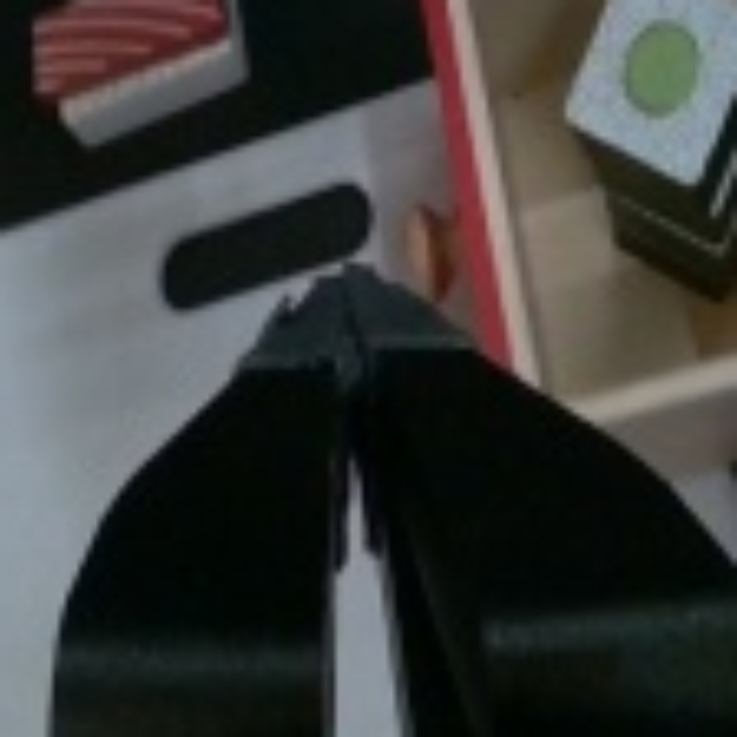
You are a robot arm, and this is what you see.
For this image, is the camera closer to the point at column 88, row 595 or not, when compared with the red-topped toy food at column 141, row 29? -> Yes.
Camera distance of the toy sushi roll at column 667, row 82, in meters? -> Looks like 0.265 m.
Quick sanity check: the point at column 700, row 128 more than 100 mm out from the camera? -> Yes.
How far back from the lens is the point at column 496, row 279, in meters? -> Roughly 0.261 m.
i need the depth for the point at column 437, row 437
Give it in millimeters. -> Approximately 98 mm.
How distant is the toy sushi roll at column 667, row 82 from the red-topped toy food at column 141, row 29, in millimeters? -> About 199 mm apart.
